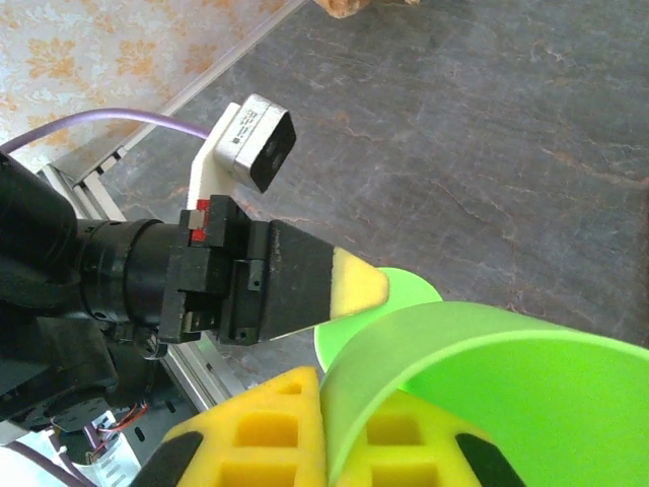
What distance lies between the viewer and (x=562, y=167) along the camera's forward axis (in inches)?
15.49

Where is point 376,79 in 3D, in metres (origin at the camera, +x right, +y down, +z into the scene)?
(0.057, -0.190, 0.467)

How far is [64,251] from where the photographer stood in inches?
7.17

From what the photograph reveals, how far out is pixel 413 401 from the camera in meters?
0.074

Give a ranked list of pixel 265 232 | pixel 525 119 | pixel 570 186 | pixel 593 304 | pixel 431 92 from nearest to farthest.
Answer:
pixel 265 232 → pixel 593 304 → pixel 570 186 → pixel 525 119 → pixel 431 92

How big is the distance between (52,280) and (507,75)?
1.510 feet

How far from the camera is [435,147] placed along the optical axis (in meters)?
0.426

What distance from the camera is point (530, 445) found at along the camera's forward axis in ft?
0.368

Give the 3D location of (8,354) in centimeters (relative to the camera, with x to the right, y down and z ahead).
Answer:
(-16.3, 5.8, 20.0)

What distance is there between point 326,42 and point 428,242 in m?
0.293

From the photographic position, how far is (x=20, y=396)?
0.258 m

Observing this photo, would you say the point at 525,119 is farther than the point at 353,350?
Yes

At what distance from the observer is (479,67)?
446 millimetres

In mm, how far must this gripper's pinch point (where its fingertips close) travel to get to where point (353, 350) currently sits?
11

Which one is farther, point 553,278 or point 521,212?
point 521,212

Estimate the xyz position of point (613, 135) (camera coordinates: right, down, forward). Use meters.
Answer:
(0.285, -0.105, 0.394)

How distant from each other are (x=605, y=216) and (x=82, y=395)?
471mm

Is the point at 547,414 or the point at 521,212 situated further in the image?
the point at 521,212

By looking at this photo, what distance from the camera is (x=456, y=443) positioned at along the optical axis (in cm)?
6.1

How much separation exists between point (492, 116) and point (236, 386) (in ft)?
1.267

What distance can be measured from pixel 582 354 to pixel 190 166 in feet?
1.522

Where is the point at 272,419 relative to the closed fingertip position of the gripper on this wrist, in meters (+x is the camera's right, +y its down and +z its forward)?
(-0.011, -0.003, -0.022)

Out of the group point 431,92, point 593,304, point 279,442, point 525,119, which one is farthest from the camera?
point 431,92

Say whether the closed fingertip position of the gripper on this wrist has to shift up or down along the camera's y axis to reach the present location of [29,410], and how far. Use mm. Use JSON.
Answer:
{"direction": "down", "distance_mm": 80}

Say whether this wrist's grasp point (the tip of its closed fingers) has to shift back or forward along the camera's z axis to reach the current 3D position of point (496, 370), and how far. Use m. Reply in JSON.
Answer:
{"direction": "forward", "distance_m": 0.024}

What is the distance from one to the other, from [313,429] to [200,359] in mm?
375

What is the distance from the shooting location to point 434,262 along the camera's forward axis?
38.9cm
